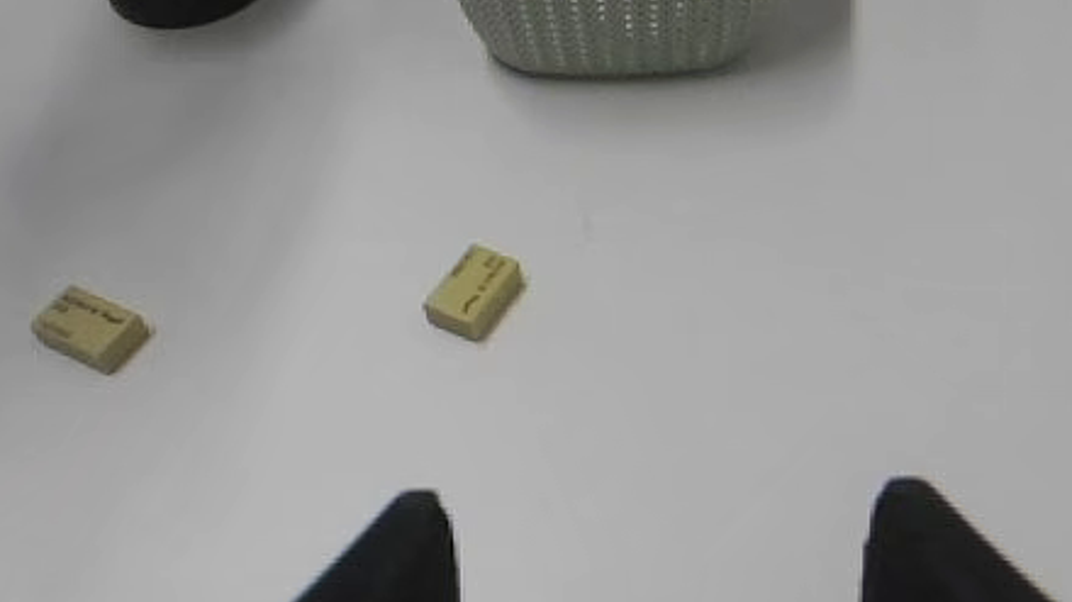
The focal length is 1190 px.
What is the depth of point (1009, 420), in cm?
38.2
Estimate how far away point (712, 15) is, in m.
0.46
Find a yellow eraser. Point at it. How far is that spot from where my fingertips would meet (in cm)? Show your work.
Where the fingertips would meet: at (666, 579), depth ≈ 12.1 cm
Yellow eraser: at (486, 281), depth ≈ 41.3 cm
Ahead = object depth - fingertip depth = 41.3 - 12.1 = 29.2 cm
Right of the fingertips ≈ -6.5 cm
Down from the fingertips ≈ -4.2 cm
Straight-line distance = √(ahead² + right² + down²) = √(29.2² + (-6.5)² + (-4.2)²) = 30.2 cm
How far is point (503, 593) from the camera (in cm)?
35.1
